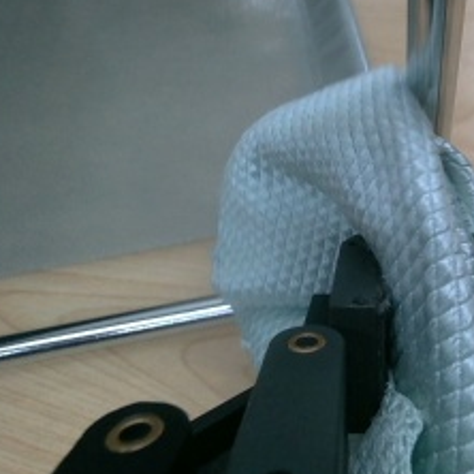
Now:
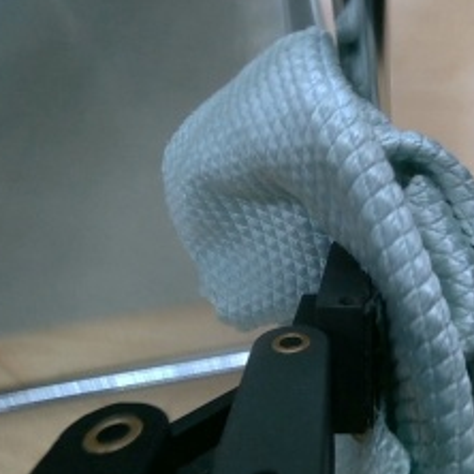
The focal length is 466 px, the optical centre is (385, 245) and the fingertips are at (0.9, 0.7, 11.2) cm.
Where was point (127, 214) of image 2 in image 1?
[119, 145]
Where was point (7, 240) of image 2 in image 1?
out of view
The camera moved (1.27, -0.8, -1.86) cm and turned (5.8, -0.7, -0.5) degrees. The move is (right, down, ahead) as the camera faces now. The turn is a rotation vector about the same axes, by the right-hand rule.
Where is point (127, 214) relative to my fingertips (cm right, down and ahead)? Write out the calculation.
Match in image 1: (119, 145)
Lens distortion: small
Without the rotation = (119, 145) rotated by (-5.8, 0.7, 0.5) degrees = (131, 192)
Shift in y = 192 − 214 = -22 px
Pixels from centre = 192 − 245 = -53 px
Depth = (focal length × move down − pixels from centre × move ahead) / shift = (466 × (-0.8) − (-53) × (-1.86)) / (-22) = (-372.8 − 98.58) / (-22) = -471.38 / (-22) = 21.4 cm
Right of the camera = (x − centre x) × depth / focal length = (127 − 385) × 21.4 / 466 = -11.8 cm
Down from the camera = (y − centre y) × depth / focal length = (214 − 245) × 21.4 / 466 = -1.4 cm
From the fingertips = (right, down, depth) − fingertips = (-11.8, -1.4, 21.4) − (0.9, 0.7, 11.2) = (-12.7, -2.1, 10.2) cm
Between the fingers? no
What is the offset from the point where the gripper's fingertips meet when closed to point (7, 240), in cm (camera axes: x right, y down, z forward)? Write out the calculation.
Match in image 1: out of view, so can't triangulate
Depth ≈ 20.7 cm
Right of the camera ≈ -17.0 cm
Down from the camera ≈ -0.2 cm
From the fingertips = (right, down, depth) − fingertips = (-17.0, -0.2, 20.7) − (0.9, 0.7, 11.2) = (-17.9, -0.9, 9.5) cm
Between the fingers? no
